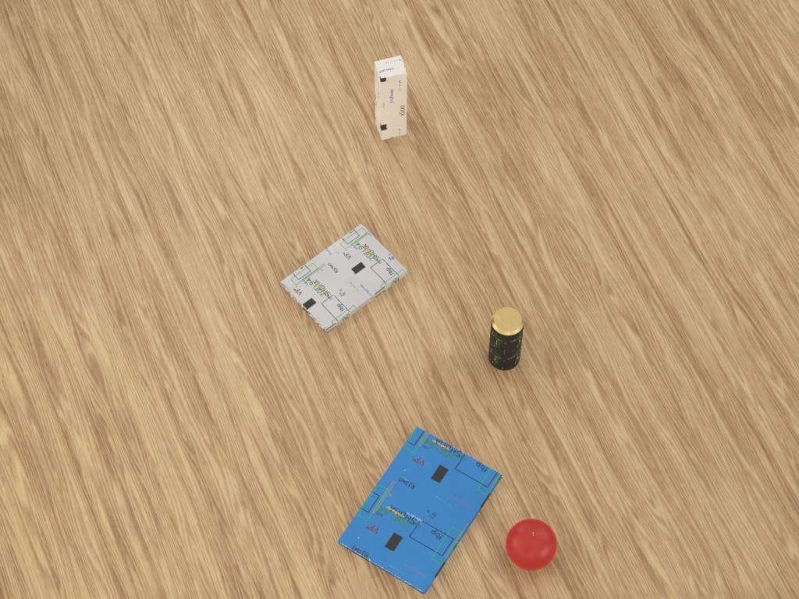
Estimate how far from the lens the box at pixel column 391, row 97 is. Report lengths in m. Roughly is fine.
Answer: Approx. 3.4 meters
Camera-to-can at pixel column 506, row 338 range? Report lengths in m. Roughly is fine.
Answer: Approx. 3.2 meters
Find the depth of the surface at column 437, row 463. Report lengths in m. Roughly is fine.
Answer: Approx. 3.2 meters
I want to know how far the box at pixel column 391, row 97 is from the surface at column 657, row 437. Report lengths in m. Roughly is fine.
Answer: Approx. 0.7 meters
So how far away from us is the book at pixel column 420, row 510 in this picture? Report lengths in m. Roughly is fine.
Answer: Approx. 3.2 meters
